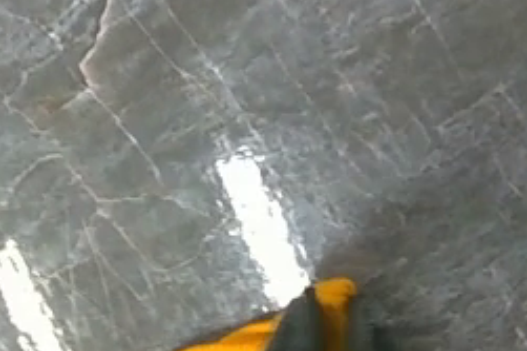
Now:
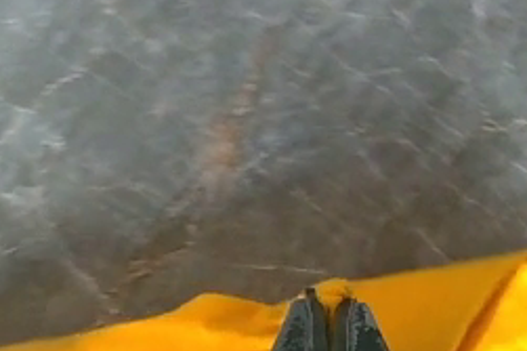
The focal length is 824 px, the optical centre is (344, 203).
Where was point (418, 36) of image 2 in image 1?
out of view
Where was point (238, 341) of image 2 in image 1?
out of view
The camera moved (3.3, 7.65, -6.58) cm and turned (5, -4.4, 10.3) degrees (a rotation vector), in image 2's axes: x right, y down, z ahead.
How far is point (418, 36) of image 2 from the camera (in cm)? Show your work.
Match in image 1: out of view, so can't triangulate
Depth ~ 20.7 cm
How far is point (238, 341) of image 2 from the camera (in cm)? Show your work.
Match in image 1: out of view, so can't triangulate
Depth ~ 23.6 cm
